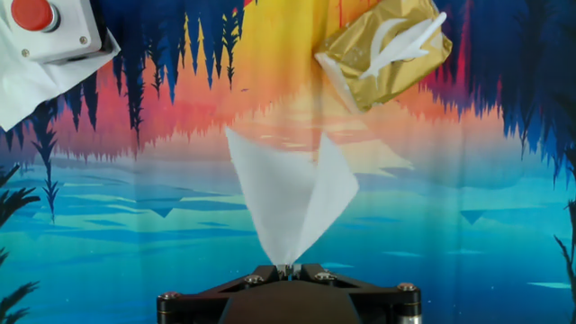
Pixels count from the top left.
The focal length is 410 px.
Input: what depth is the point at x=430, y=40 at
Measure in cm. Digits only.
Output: 44.1
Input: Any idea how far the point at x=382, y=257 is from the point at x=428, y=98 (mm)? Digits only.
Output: 215
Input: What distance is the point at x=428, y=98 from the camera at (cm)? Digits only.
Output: 51.2
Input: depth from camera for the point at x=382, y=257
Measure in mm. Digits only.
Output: 541
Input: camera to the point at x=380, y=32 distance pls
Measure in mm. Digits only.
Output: 442
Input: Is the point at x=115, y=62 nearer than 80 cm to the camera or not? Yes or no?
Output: yes
